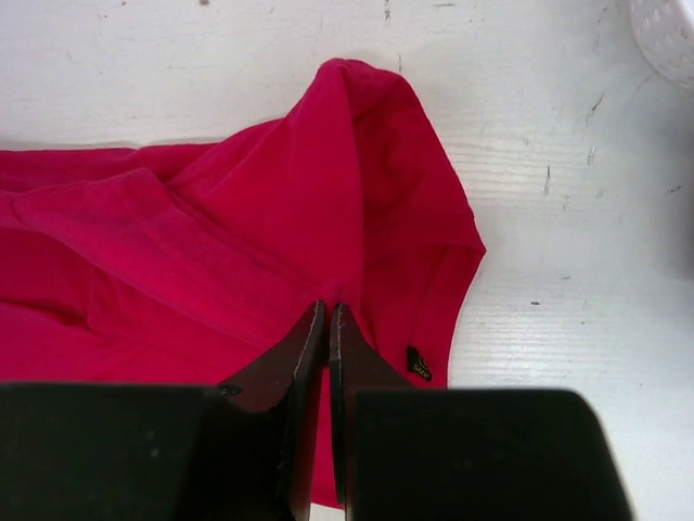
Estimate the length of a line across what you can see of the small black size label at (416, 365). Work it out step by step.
Physical size ≈ 1.9 cm
Edges: (408, 351), (425, 380)
Size in pixels = √((425 − 408)² + (380 − 351)²) = 34 px
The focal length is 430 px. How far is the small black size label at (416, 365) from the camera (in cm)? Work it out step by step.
Depth = focal length × physical size ÷ size in pixels = 430 × 1.9 ÷ 34 = 24.0 cm
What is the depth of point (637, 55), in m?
0.22
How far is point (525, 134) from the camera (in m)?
0.23
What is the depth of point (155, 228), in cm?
25.0
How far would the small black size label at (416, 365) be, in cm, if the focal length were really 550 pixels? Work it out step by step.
Depth = focal length × physical size ÷ size in pixels = 550 × 1.9 ÷ 34 = 30.7 cm
